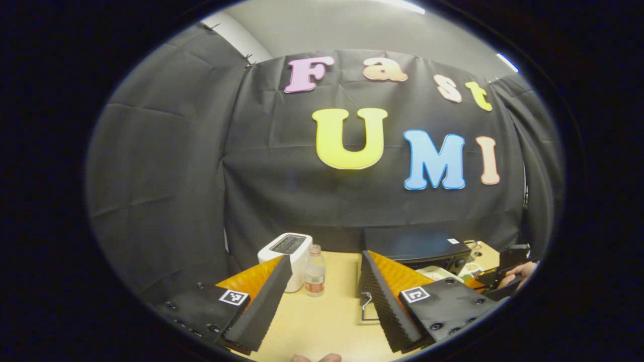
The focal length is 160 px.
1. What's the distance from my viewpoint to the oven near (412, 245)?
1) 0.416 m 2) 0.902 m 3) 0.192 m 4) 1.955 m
1
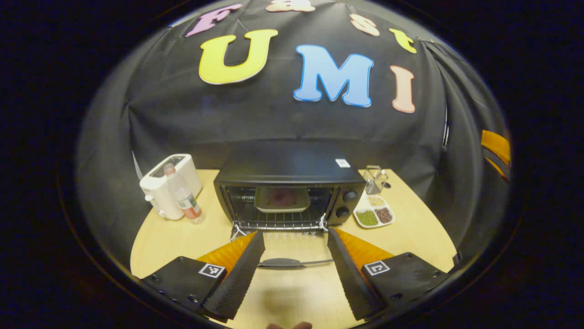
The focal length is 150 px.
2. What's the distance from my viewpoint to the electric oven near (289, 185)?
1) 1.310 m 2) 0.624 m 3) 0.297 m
3
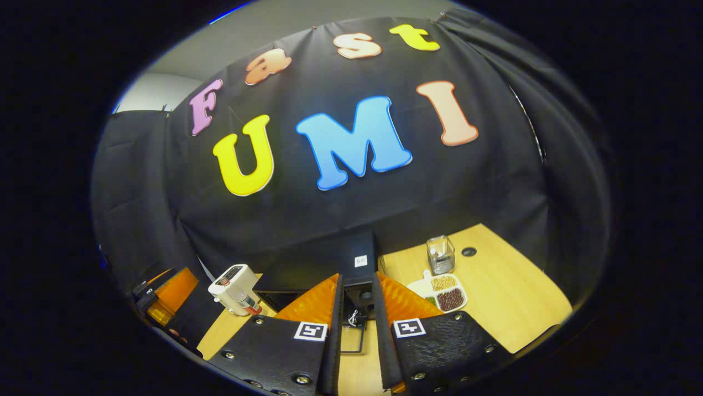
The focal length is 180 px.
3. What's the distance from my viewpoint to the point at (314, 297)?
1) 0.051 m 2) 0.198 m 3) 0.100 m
3
